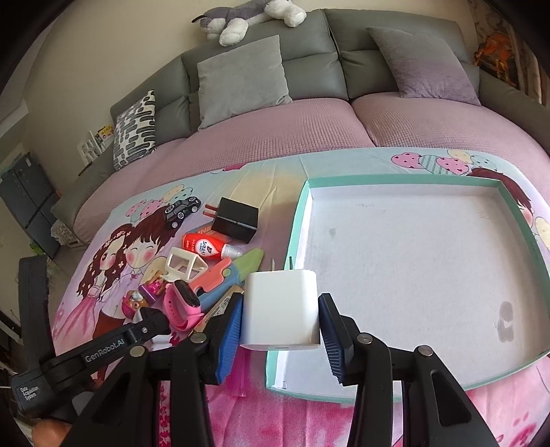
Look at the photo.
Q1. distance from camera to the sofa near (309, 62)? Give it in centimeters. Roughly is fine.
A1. ~66 cm

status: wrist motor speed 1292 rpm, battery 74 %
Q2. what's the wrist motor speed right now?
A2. 1292 rpm

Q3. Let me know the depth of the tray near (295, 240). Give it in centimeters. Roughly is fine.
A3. ~21 cm

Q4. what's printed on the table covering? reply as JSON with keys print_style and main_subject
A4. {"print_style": "cartoon", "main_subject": "girls with long hair and rosy cheeks"}

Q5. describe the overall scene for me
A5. A gripper is over a table in a living room, with a white block-like object at its jaws. The table has a cartoon-print cover, a pile of small mixed items on the left and a big pale tray with a green rim on the right. Behind it is a corner sofa with cushions and a plush toy on top of the backrest.

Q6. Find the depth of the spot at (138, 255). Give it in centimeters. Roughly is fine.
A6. ~31 cm

